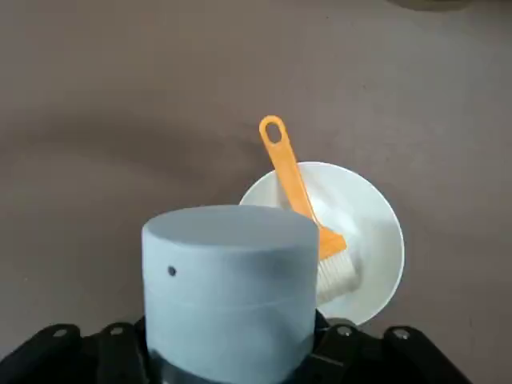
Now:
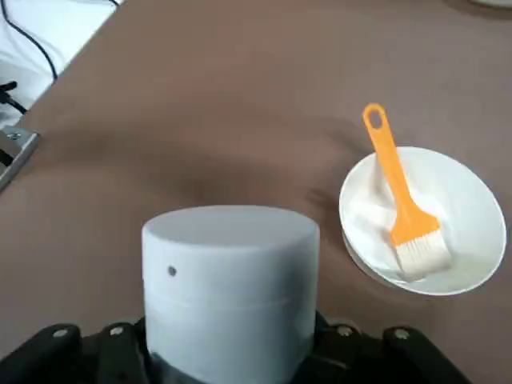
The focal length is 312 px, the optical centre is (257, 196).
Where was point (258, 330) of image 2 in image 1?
moved
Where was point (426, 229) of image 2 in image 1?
[334, 248]
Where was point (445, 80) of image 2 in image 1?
[363, 78]
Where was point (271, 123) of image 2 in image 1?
[177, 133]
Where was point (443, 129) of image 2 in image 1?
[359, 132]
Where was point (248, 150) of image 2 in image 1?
[150, 166]
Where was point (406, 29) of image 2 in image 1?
[327, 21]
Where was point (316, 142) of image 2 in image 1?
[225, 152]
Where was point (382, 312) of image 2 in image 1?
hidden
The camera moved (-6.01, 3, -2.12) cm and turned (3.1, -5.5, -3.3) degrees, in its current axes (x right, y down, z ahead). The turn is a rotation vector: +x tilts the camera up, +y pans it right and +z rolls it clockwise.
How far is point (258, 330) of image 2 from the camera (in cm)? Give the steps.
Same point in image 1: it moved, so can't triangulate
Depth by eye ≈ 8.4 cm
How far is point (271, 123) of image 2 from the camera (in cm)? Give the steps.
Same point in image 1: (177, 133)
Lens distortion: small
Corrected for the turn = (177, 133) rotated by (-3.1, 5.5, 3.3) degrees = (212, 148)
Disparity in x = 212 − 271 = -59 px
Pixels from centre = 212 − 257 = -45 px
Depth = (focal length × move right − pixels from centre × move ahead) ÷ disparity = (312 × (-6.01) − (-45) × (-2.12)) ÷ (-59) = (-1875.12 − 95.4) ÷ (-59) = -1970.52 ÷ (-59) = 33.4 cm
